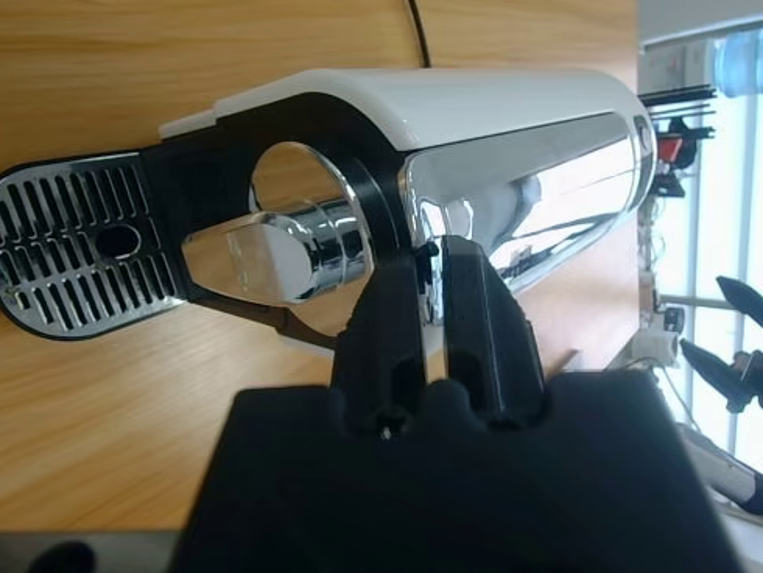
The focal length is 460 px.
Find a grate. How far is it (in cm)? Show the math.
Location: (78, 267)
Endpoints: (45, 164), (101, 334)
Size in the image = sqrt((101 - 45)^2 + (334 - 164)^2) = 179 px
True size ≈ 8.2 cm
Depth = focal length * true size / size in the image = 460 * 8.2 / 179 = 21.1 cm
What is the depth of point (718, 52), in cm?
209.0
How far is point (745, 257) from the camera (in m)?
2.38
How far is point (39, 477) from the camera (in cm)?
23.1
